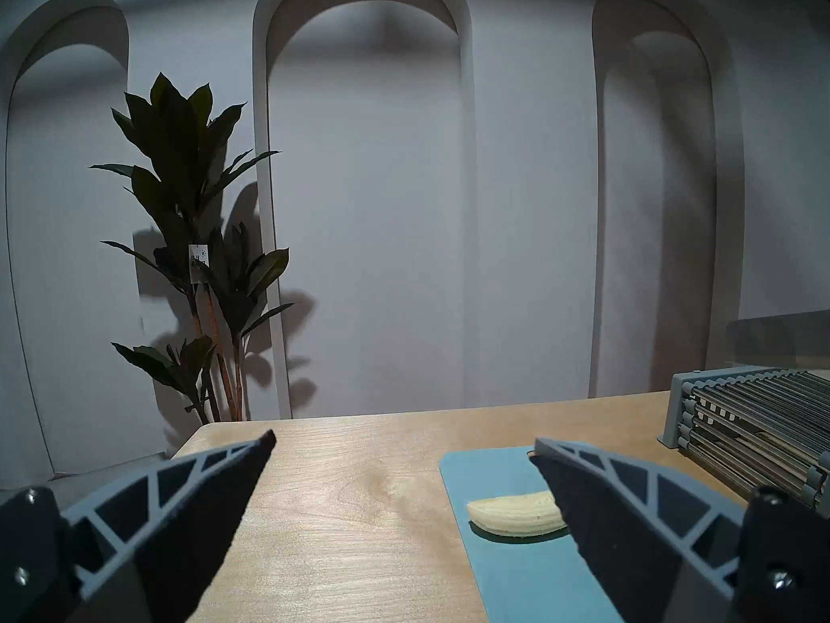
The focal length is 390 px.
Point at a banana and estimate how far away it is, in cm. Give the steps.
Position in the image: (508, 516)
Edge pixels: (513, 495), (518, 536)
Span in the image = √((518 - 513)² + (536 - 495)²) = 41 px
Real span ≈ 3.3 cm
Distance = focal length · real span / span in the image = 390 · 3.3 / 41 = 31.4 cm
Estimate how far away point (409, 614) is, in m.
0.25
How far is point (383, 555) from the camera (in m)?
0.30
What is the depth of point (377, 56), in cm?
146.5
